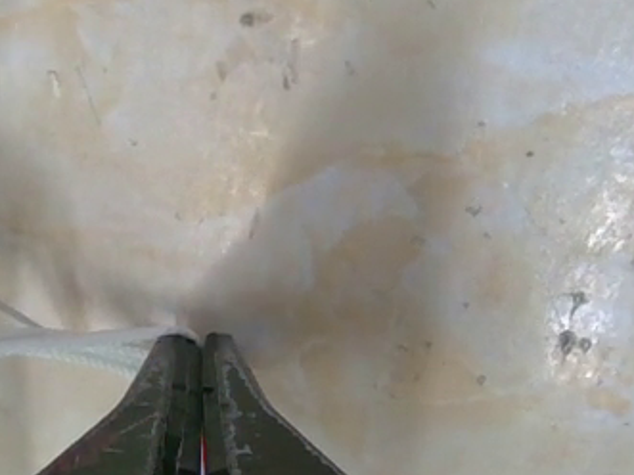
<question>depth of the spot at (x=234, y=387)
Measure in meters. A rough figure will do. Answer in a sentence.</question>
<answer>The spot at (x=234, y=387) appears at a camera distance of 0.11m.</answer>
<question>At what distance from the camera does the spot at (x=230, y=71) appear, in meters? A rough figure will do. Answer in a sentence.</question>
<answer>In camera coordinates, the spot at (x=230, y=71) has a depth of 0.13m.</answer>
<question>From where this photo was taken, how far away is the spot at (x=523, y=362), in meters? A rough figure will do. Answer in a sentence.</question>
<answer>The image puts the spot at (x=523, y=362) at a depth of 0.14m.</answer>
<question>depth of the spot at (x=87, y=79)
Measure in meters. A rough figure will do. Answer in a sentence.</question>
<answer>In camera coordinates, the spot at (x=87, y=79) has a depth of 0.14m.</answer>
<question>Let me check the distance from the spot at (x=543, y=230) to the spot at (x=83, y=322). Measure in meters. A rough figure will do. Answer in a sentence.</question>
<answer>The straight-line distance between the spot at (x=543, y=230) and the spot at (x=83, y=322) is 0.08m.</answer>
